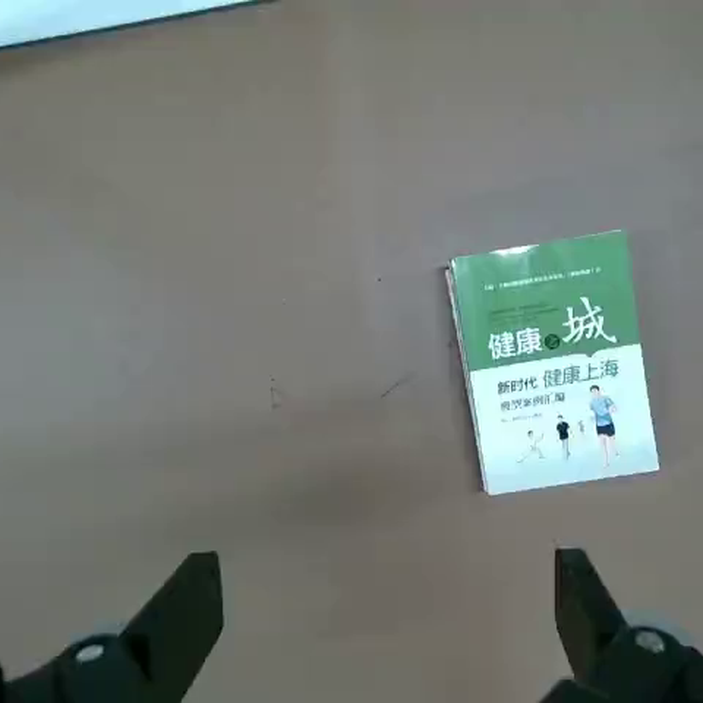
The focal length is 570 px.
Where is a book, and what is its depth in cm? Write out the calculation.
Location: (547, 328)
Opposite edges: (534, 245), (572, 482)
Apparent size = √((572 − 534)² + (482 − 245)²) = 240 px
True size ≈ 23.9 cm
Distance = focal length × true size / apparent size = 570 × 23.9 / 240 = 56.8 cm
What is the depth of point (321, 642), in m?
0.617
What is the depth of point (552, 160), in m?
0.593
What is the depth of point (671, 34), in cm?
58.6
